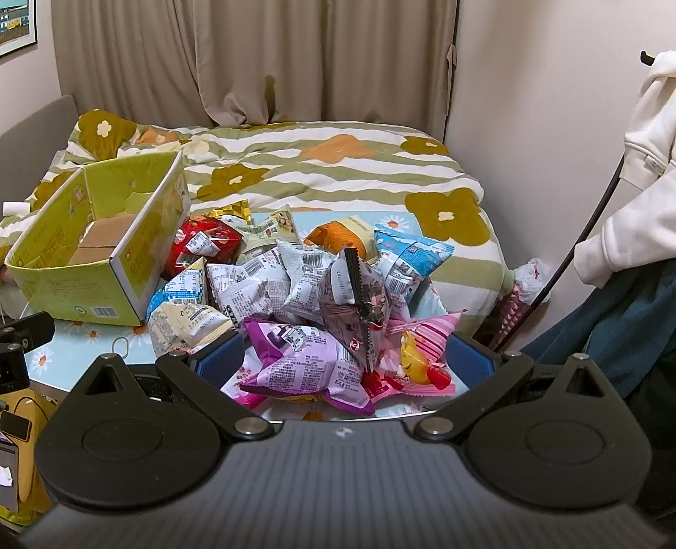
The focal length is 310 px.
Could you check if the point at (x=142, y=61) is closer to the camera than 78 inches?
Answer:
Yes.
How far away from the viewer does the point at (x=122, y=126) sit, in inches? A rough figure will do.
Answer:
Relative to the camera, the point at (x=122, y=126) sits at a depth of 42 inches.
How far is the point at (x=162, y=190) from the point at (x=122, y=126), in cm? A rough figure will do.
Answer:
The 3D distance between the point at (x=162, y=190) and the point at (x=122, y=126) comes to 108 centimetres.
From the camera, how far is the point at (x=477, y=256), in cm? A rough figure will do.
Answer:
Relative to the camera, the point at (x=477, y=256) sits at a depth of 77 centimetres.
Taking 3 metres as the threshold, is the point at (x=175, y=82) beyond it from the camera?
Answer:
No.
